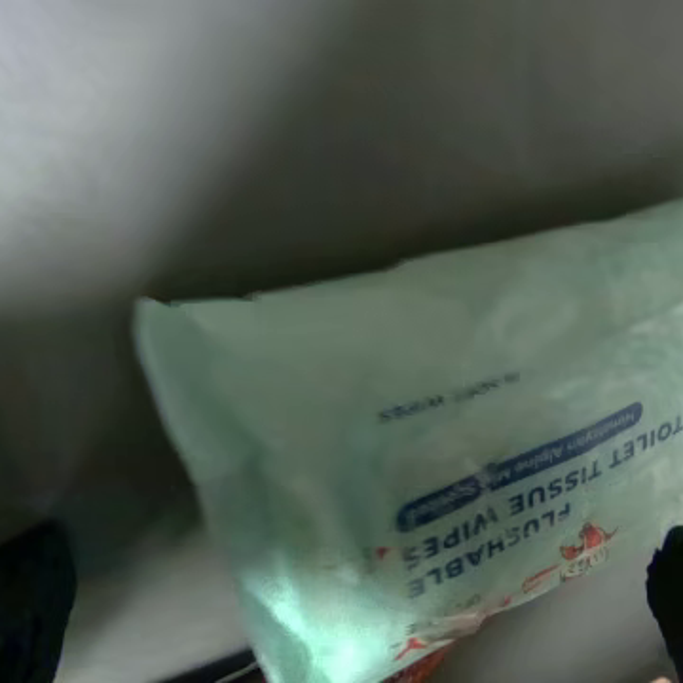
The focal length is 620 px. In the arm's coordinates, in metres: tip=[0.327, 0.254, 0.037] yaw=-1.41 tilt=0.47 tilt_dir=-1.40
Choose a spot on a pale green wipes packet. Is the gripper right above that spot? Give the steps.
Pale green wipes packet: at (456, 418)
Where the gripper would land: (350, 559)
Offset right in the image ≈ 0.017 m
Offset up in the image ≈ 0.022 m
Image right, in the arm's axes = (cos(yaw), sin(yaw)) = (cos(-1.41), sin(-1.41)) = (0.160, -0.987)
Image up, in the arm's axes = (-sin(yaw), cos(yaw)) = (0.987, 0.160)
Move = offset right × image right + offset up × image up = 0.017 × (0.160, -0.987) + 0.022 × (0.987, 0.160) = (0.024, -0.013) m
New position = tip + move = (0.327, 0.254) + (0.024, -0.013) = (0.351, 0.241) m
Distance to move = √(0.024² + (-0.013)²) = 0.027 m
Lined up (within 0.02 m)? 0.027 ≥ 0.02, so no
